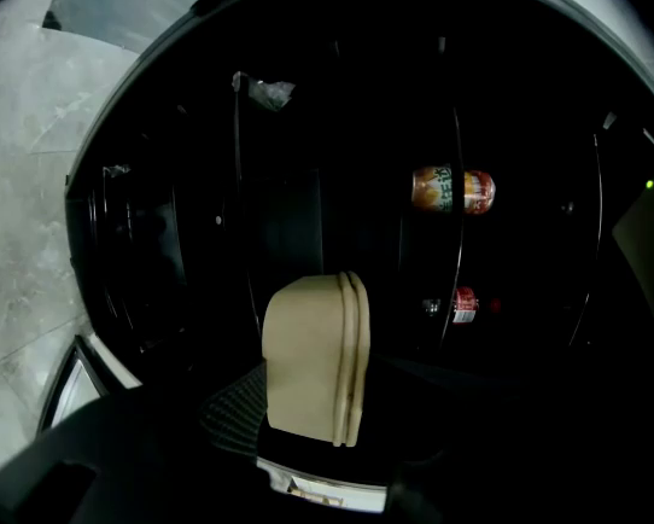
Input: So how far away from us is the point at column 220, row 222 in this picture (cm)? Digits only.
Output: 44.4
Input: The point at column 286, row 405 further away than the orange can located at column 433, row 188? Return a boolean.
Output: false
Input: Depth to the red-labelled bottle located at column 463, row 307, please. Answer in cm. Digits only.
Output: 23.9
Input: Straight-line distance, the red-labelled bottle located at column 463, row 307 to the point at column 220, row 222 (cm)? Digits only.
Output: 56.6
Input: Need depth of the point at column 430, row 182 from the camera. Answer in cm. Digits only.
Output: 23.3
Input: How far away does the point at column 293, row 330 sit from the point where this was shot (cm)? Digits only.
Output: 8.2
